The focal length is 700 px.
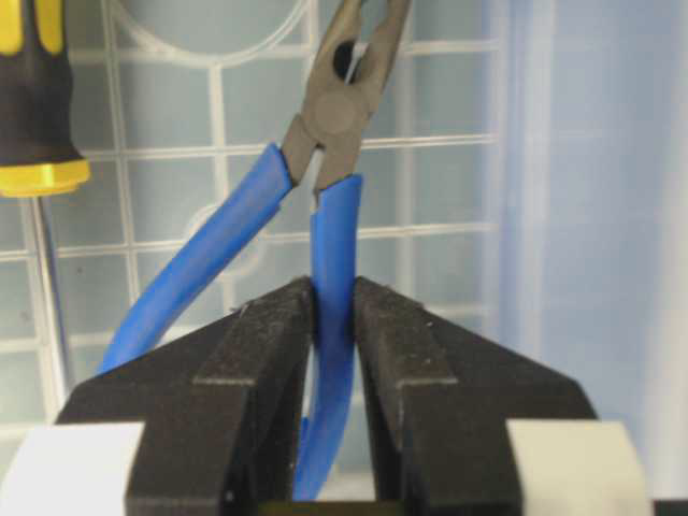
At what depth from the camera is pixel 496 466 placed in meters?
0.077

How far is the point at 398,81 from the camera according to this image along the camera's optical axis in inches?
7.89

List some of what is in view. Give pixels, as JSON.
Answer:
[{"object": "nipper", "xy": [328, 194]}]

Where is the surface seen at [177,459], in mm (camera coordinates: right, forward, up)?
(-18, 77, -21)

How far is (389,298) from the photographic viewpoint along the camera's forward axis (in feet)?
0.429

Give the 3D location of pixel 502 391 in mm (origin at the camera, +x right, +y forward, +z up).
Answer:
(20, 85, -15)

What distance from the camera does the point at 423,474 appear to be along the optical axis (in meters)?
0.078

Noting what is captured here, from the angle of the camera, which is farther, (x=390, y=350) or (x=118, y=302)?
(x=118, y=302)

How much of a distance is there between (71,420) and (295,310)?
0.172 feet

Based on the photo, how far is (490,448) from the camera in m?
0.078

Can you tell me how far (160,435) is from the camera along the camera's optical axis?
0.257ft

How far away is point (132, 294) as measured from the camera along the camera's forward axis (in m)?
0.204

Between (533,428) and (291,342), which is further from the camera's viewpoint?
(291,342)

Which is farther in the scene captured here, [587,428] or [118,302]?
[118,302]

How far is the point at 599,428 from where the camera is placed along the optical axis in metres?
0.078

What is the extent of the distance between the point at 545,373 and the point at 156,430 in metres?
0.049
